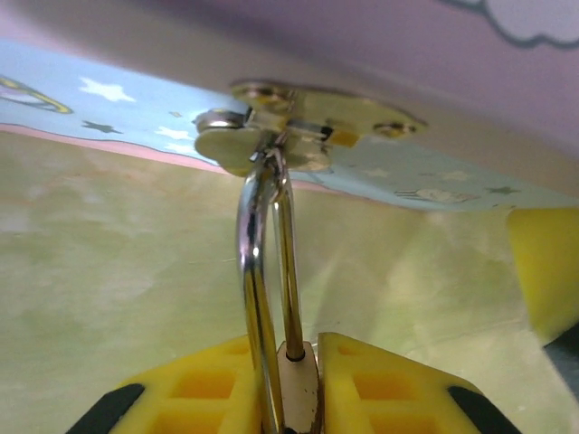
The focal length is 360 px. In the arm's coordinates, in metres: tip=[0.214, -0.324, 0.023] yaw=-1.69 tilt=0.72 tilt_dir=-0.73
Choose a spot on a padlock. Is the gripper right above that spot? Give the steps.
Padlock: at (298, 389)
Spot straight below the gripper: (293, 327)
Gap right in the image ≈ -0.007 m
Gap up in the image ≈ -0.009 m
Image right, in the arm's axes = (cos(yaw), sin(yaw)) = (cos(-1.69), sin(-1.69)) = (-0.119, -0.993)
Image up, in the arm's axes = (-sin(yaw), cos(yaw)) = (0.993, -0.119)
Move = gap right × image right + gap up × image up = -0.007 × (-0.119, -0.993) + (-0.009) × (0.993, -0.119) = (-0.008, 0.008) m
New position = tip + move = (0.214, -0.324) + (-0.008, 0.008) = (0.206, -0.316) m
Length of the move = √((-0.008)² + 0.008²) = 0.011 m
Lined up (within 0.02 m)? 0.011 < 0.02, so yes
